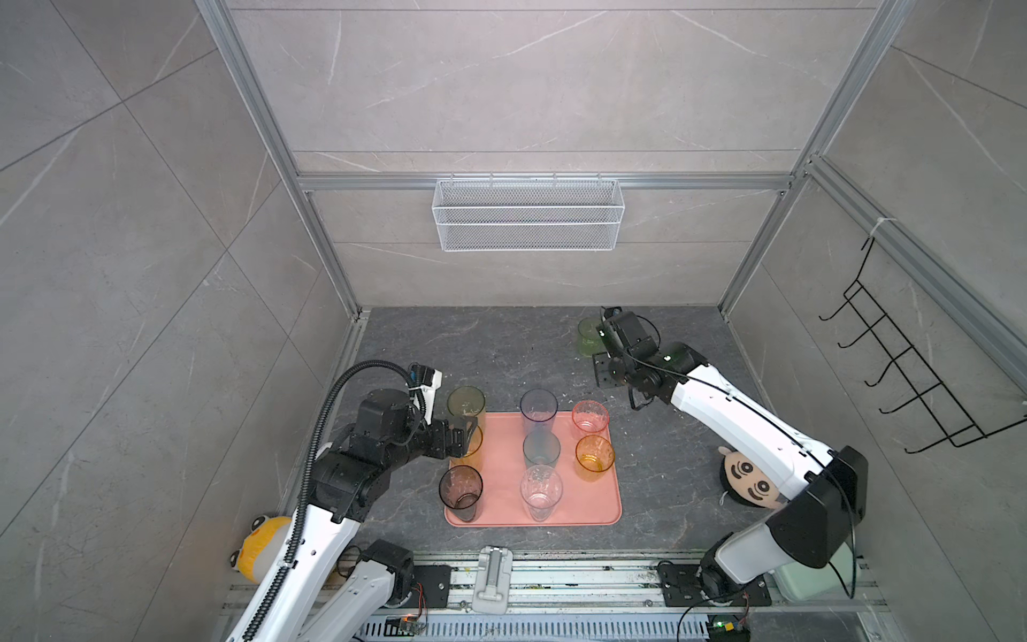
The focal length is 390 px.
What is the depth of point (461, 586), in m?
0.764
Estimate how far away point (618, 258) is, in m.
1.128
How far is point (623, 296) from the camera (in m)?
1.243
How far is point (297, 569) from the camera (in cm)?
41.9
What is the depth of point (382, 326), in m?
1.191
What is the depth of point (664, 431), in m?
0.967
